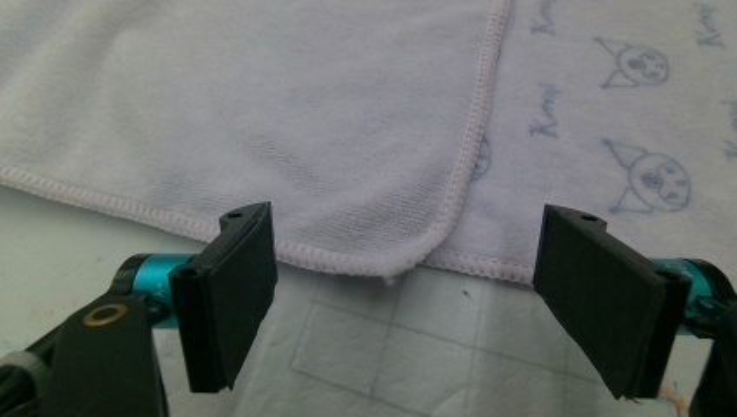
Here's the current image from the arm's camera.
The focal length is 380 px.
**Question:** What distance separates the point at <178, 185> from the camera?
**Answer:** 0.141 metres

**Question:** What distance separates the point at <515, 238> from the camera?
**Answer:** 0.119 metres

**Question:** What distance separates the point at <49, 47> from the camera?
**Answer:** 0.188 metres

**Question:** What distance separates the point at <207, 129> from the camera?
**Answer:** 0.153 metres

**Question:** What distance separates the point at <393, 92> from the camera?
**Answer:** 0.153 metres

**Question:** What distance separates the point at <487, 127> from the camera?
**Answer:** 0.138 metres

